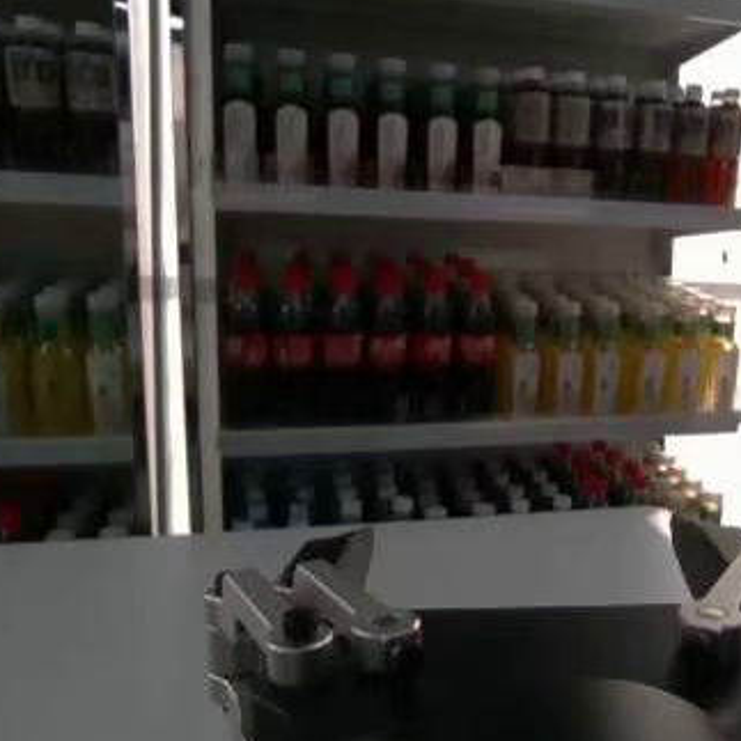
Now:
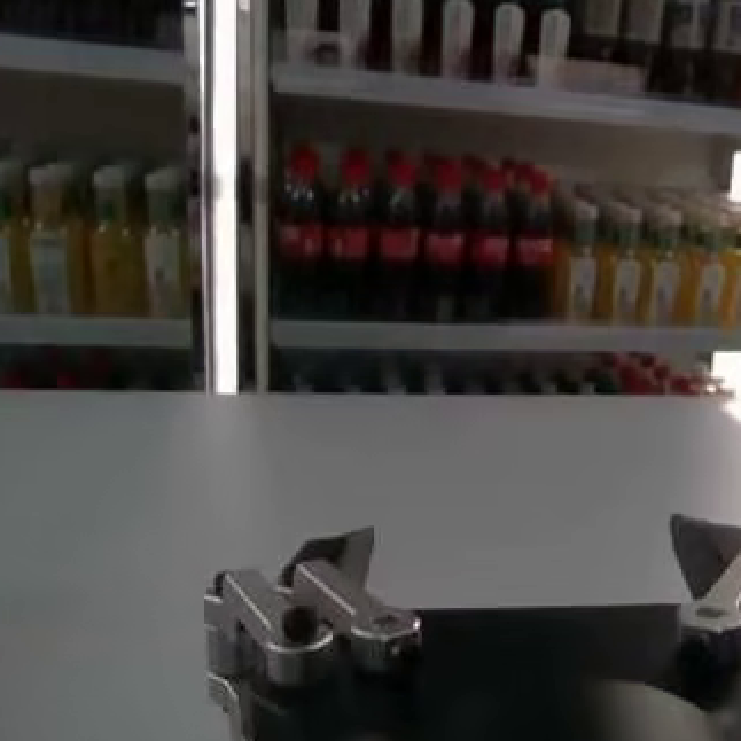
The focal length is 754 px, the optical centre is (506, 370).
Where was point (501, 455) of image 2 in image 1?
[427, 593]
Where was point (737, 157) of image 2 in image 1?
[675, 242]
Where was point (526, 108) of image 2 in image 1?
[466, 214]
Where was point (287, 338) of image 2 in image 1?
[235, 448]
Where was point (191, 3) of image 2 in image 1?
[128, 130]
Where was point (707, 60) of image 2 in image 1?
[635, 160]
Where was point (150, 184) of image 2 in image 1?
[91, 303]
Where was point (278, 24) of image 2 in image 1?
[219, 146]
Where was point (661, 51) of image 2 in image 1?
[590, 153]
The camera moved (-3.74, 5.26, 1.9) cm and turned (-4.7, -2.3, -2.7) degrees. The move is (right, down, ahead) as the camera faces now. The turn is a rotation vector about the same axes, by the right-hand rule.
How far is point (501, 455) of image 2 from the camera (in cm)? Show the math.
Match in image 1: (427, 593)
Lens distortion: small
Without the rotation = (427, 593) rotated by (4.7, 2.3, 2.7) degrees = (450, 523)
Shift in y = 523 - 455 = 68 px
Pixels from centre = 523 - 370 = 153 px
Depth = (focal length · move down - pixels from centre · move ahead) / shift = (754 · 5.26 - 153 · 1.9) / 68 = (3966.04 - 290.7) / 68 = 3675.34 / 68 = 54.0 cm
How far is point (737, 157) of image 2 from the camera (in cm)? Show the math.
Match in image 1: (675, 242)
Lens distortion: small
Without the rotation = (675, 242) rotated by (4.7, 2.3, 2.7) degrees = (718, 185)
Shift in y = 185 - 157 = 28 px
Pixels from centre = 185 - 370 = -185 px
Depth = (focal length · move down - pixels from centre · move ahead) / shift = (754 · 5.26 - (-185) · 1.9) / 28 = (3966.04 - (-351.5)) / 28 = 4317.54 / 28 = 154.2 cm
